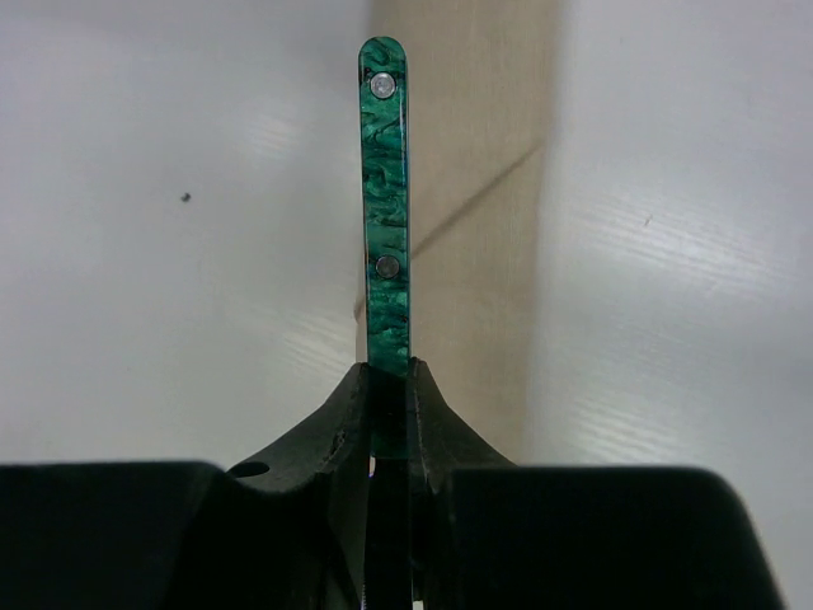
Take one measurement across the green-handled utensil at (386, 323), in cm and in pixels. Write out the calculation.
Physical span ≈ 1.2 cm
Endpoints: (368, 323), (410, 323)
Span in the image = 410 − 368 = 42 px
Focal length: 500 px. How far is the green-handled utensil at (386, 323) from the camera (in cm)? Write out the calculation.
Depth = focal length × physical span / span in the image = 500 × 1.2 / 42 = 14.3 cm
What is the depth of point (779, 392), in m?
0.235
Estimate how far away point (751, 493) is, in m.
0.244
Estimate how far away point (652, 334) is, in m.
0.243
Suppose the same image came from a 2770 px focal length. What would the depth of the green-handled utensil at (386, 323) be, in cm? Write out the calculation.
Depth = focal length × physical span / span in the image = 2770 × 1.2 / 42 = 79.1 cm
